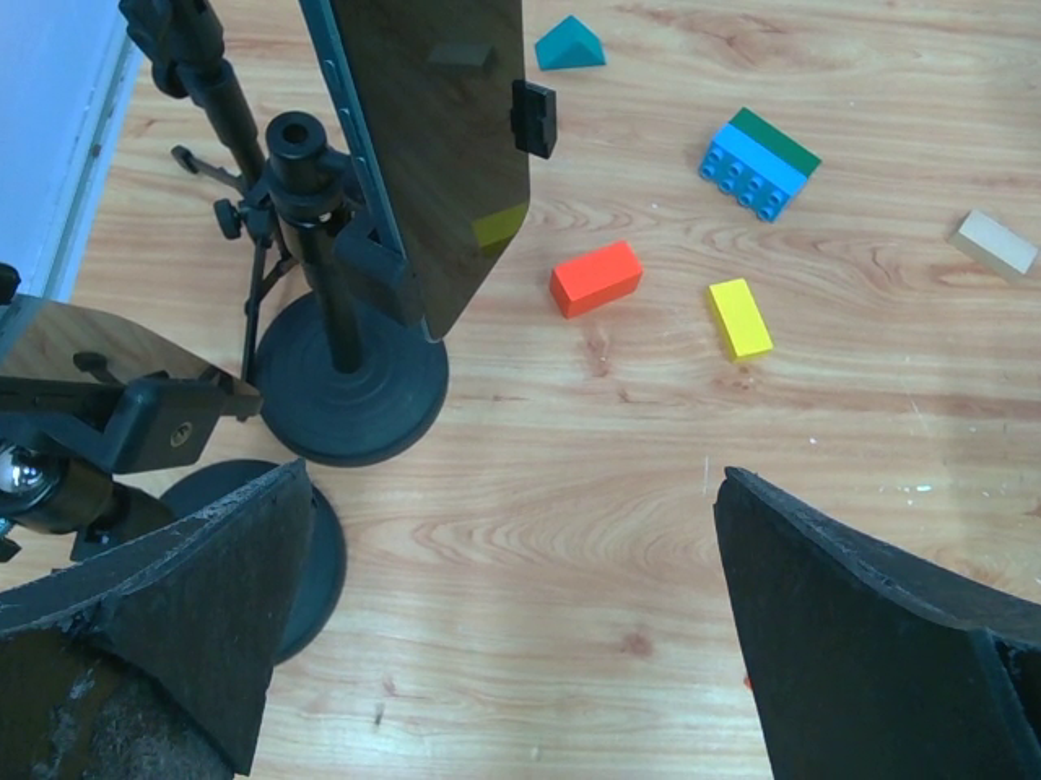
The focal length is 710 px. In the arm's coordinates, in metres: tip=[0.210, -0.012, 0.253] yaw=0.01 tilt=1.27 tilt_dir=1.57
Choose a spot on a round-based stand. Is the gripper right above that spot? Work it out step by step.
Round-based stand: pixel (317, 608)
Spot straight below the gripper: (494, 597)
Offset right in the picture ~ -0.091 m
Offset up in the picture ~ -0.009 m
Picture right, in the arm's axes = (cos(yaw), sin(yaw)) = (cos(0.01), sin(0.01)) = (1.000, 0.010)
Picture up, in the arm's axes = (-sin(yaw), cos(yaw)) = (-0.010, 1.000)
Move = offset right * picture right + offset up * picture up = -0.091 * (1.000, 0.010) + (-0.009) * (-0.010, 1.000) = (-0.091, -0.010) m
New position = tip + move = (0.210, -0.012) + (-0.091, -0.010) = (0.119, -0.022) m
Distance to move = sqrt((-0.091)**2 + (-0.010)**2) = 0.092 m
Lined up (within 0.02 m)? 0.092 >= 0.02, so no
